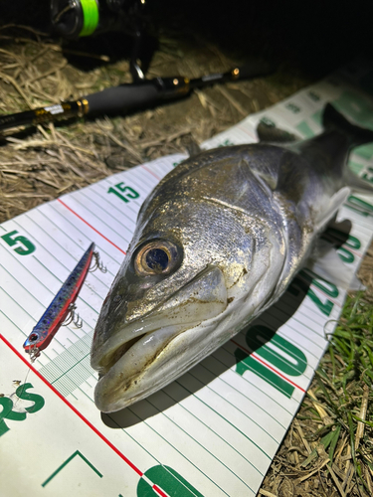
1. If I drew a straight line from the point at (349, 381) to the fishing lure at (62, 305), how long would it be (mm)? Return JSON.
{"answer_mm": 239}
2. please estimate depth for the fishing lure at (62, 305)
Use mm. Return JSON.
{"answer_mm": 343}
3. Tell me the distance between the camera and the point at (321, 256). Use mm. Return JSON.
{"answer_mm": 452}
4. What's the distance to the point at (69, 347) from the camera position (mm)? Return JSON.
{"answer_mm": 332}
